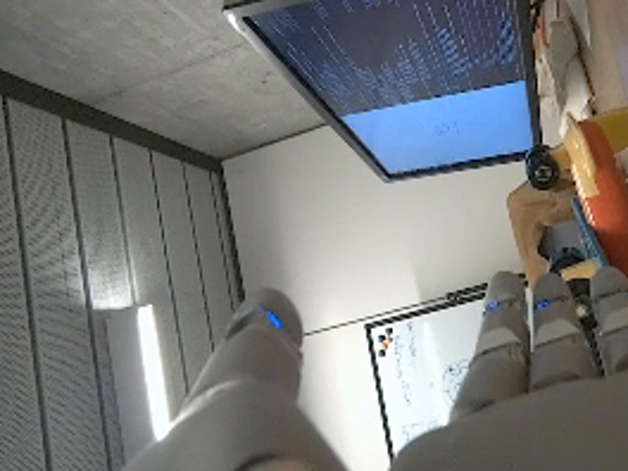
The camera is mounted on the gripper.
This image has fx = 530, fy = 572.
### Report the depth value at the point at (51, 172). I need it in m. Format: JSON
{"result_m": 1.89}

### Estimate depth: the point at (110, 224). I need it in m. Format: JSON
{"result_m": 2.05}

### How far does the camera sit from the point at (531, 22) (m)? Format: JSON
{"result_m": 0.67}

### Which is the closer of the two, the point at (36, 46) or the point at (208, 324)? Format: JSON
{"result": "point at (36, 46)"}

